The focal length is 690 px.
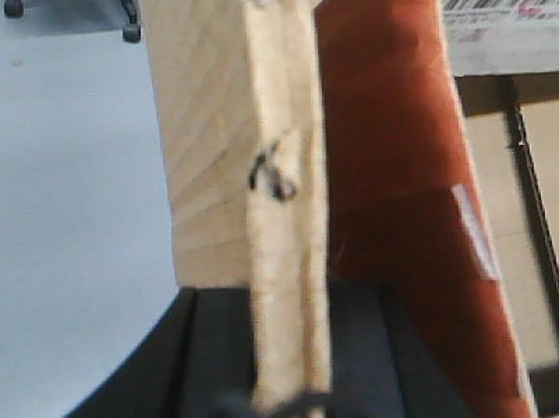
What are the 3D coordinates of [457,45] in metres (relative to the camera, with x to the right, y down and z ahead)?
(0.065, -0.060, 0.248)

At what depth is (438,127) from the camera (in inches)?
6.08

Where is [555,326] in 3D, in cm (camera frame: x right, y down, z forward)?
(11.8, 5.0, 30.5)

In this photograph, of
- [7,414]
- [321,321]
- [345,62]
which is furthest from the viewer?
[7,414]

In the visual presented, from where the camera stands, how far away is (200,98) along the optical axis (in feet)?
0.451

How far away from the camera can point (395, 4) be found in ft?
0.525

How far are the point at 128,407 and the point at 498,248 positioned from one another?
0.805 ft

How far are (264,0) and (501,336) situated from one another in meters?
0.094

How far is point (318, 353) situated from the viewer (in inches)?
3.32

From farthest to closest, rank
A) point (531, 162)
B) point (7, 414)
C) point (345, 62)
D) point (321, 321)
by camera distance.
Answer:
1. point (7, 414)
2. point (531, 162)
3. point (345, 62)
4. point (321, 321)

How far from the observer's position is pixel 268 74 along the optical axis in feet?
0.299

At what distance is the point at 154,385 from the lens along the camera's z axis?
0.269ft

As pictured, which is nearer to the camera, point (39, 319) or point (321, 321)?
point (321, 321)

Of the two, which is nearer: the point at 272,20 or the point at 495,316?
the point at 272,20

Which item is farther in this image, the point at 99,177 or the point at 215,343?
the point at 99,177

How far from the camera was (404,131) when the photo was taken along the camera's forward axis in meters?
0.162

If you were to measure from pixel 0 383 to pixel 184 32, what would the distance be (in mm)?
1135

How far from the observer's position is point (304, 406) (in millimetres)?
82

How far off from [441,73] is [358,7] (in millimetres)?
32

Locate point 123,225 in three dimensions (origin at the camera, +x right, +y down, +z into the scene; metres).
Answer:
(-0.296, 0.030, 1.316)

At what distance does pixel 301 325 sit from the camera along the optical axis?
8.6cm

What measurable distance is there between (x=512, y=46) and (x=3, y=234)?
1.167 meters

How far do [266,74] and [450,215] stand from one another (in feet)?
0.246
